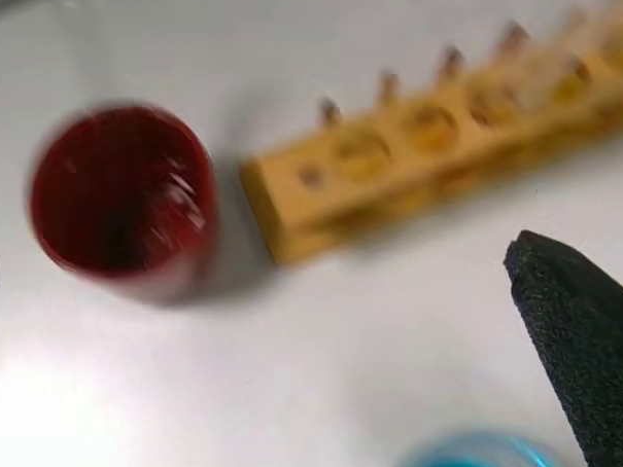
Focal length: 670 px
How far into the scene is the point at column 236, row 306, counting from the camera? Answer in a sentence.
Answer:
The point at column 236, row 306 lies at roughly 35.7 centimetres from the camera.
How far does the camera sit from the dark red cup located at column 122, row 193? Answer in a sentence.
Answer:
The camera sees the dark red cup located at column 122, row 193 at a depth of 34.9 centimetres.
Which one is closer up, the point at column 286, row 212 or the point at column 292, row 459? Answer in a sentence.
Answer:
Between the point at column 286, row 212 and the point at column 292, row 459, the one that comes first in depth is the point at column 286, row 212.
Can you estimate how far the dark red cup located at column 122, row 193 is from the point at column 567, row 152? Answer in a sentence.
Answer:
The real-world distance between the point at column 567, row 152 and the dark red cup located at column 122, row 193 is approximately 24.0 centimetres.
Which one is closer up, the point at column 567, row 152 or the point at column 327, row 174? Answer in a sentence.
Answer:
In the depth comparison of the point at column 567, row 152 and the point at column 327, row 174, the closer one is the point at column 327, row 174.
